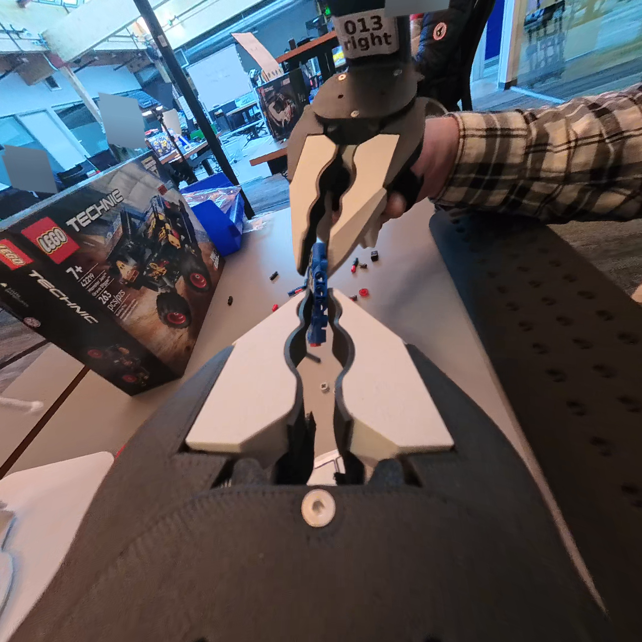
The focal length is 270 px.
pixel x=310, y=20 distance from viewpoint ... 427 cm
pixel x=243, y=452 distance from viewpoint ... 6 cm
pixel x=622, y=178 distance from viewpoint ... 24 cm
pixel x=88, y=407 distance from viewpoint ... 33 cm
pixel x=320, y=73 distance from viewpoint ... 213 cm
pixel x=425, y=194 distance from viewpoint ... 26 cm
pixel x=368, y=636 camera range ... 4 cm
Euclidean distance pixel x=243, y=452 to pixel x=425, y=194 ... 28 cm
